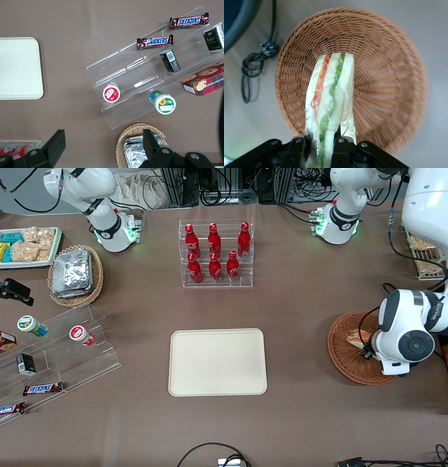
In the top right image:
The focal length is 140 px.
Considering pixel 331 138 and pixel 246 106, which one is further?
pixel 246 106

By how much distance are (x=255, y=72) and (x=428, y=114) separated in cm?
44.3

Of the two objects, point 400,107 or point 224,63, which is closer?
point 400,107

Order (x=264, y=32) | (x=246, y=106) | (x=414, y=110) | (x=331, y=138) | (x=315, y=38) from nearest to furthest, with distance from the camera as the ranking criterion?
1. (x=331, y=138)
2. (x=414, y=110)
3. (x=315, y=38)
4. (x=264, y=32)
5. (x=246, y=106)

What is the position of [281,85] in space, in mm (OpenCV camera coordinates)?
(-125, -1, 306)

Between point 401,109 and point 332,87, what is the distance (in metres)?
0.15

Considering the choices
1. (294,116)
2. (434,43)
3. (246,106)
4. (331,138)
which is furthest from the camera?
(246,106)

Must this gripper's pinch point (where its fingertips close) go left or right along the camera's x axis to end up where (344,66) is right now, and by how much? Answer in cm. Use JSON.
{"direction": "right", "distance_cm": 2.1}

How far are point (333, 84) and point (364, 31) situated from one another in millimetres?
137

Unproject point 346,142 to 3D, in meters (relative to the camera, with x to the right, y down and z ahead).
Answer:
(0.008, 0.048, 0.113)

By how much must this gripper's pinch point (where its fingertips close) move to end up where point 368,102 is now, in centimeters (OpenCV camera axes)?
(7.6, -1.8, 11.1)

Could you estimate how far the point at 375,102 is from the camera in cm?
27.0

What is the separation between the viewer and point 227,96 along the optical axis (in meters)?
0.47

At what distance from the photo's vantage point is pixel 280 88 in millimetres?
306

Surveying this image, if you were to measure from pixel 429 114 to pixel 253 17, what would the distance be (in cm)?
31.2

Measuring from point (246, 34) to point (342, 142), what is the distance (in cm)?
42.4

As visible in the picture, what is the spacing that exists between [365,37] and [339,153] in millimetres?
219

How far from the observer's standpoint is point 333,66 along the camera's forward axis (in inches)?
6.71

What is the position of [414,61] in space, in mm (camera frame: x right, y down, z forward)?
(113, -35, 198)

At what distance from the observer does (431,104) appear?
9.74 inches

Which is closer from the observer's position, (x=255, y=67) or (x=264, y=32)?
(x=264, y=32)

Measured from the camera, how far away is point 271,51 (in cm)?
33.3

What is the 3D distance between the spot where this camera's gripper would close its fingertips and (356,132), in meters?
0.15

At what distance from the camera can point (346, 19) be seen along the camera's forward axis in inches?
9.16

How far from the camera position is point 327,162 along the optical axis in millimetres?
114

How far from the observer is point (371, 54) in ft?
0.84

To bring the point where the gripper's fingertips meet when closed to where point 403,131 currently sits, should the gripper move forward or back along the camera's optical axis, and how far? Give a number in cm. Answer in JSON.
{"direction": "forward", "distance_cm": 5.8}
